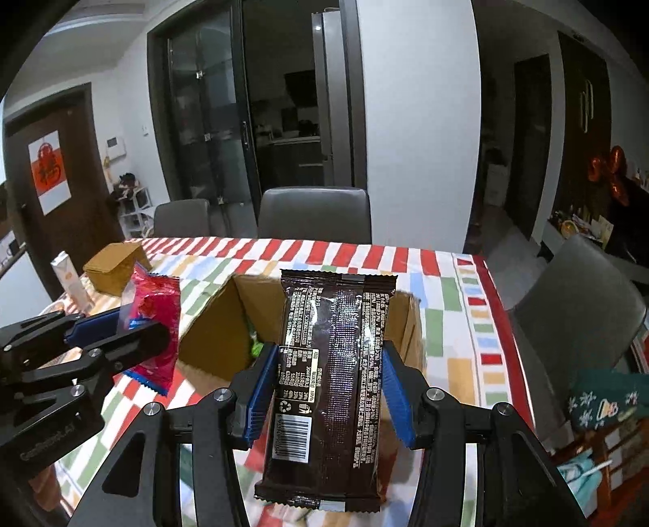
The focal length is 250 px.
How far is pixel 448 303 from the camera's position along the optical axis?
17.72 inches

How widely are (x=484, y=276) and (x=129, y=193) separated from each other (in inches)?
92.37

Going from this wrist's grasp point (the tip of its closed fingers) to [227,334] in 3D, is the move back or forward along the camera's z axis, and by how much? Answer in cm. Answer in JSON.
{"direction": "forward", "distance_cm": 17.7}

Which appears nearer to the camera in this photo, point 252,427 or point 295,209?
point 252,427

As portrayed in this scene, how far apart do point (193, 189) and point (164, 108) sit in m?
0.758

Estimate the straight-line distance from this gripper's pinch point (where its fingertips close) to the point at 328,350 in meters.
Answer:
0.021

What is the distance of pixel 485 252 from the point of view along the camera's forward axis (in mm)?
1906

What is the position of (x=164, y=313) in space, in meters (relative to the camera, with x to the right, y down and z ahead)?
(-0.089, 0.019, 0.114)

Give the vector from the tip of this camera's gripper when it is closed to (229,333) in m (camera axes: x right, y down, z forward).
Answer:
(-0.133, 0.036, 0.181)

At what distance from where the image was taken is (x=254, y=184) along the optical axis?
5.034 feet

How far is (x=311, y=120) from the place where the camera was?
2942 mm

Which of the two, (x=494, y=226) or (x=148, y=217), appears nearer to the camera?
(x=148, y=217)

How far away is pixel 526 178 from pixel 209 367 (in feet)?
10.701

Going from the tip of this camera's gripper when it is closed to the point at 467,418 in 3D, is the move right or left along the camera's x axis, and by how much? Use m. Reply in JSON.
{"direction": "right", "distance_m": 0.045}

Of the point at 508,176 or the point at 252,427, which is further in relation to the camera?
the point at 508,176

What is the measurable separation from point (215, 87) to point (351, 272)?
1622 millimetres

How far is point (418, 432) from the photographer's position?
0.061m

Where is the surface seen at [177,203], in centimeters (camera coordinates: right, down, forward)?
(-59.5, -30.0, 83.0)

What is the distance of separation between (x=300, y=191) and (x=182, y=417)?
30.43 inches

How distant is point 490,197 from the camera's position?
2733 mm

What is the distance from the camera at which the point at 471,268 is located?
0.534 meters

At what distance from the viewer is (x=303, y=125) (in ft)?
9.878

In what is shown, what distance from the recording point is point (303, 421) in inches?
3.69

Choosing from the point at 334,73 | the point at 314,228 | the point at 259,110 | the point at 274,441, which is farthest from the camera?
the point at 259,110

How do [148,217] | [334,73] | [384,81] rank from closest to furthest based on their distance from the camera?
[384,81] → [334,73] → [148,217]

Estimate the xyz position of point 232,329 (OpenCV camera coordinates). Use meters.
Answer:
(-0.130, 0.068, 0.318)

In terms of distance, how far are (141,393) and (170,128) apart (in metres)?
1.985
